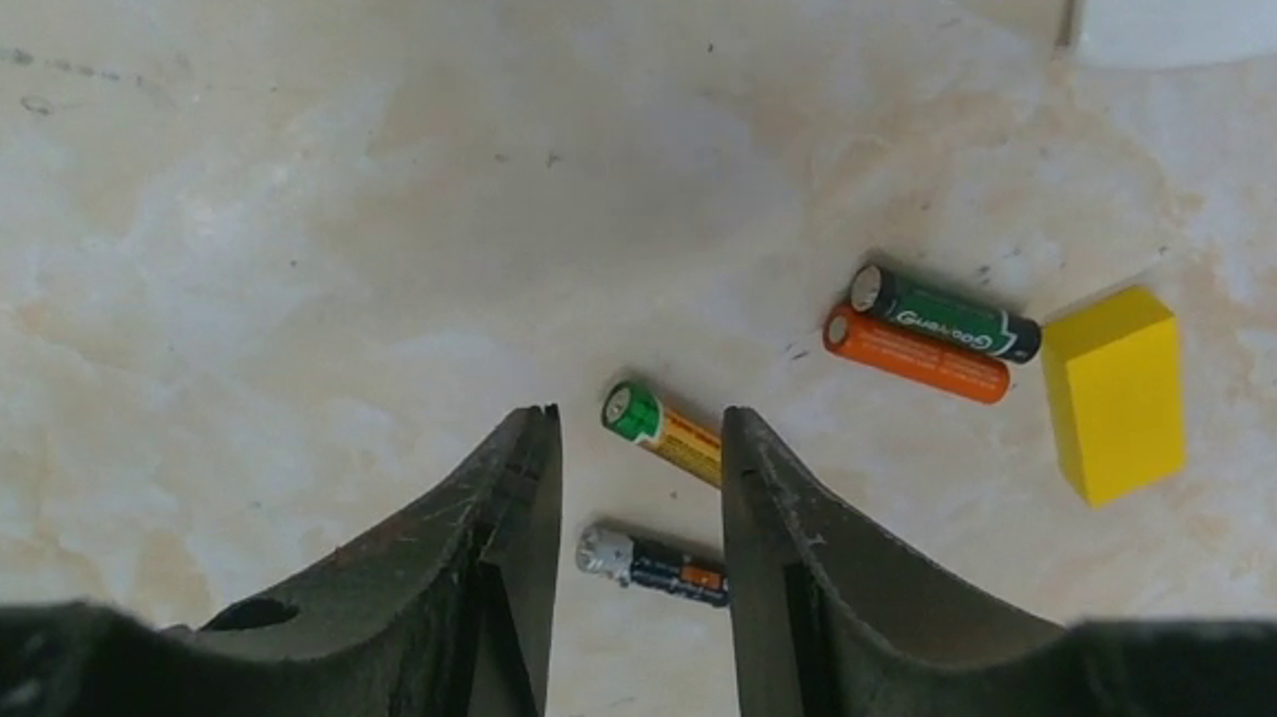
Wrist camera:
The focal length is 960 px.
Prompt: Planning a pinch grasp: is the wooden block at (1110, 347) narrower than the 1.4 cm finger gap?
A: No
B: Yes
Response: A

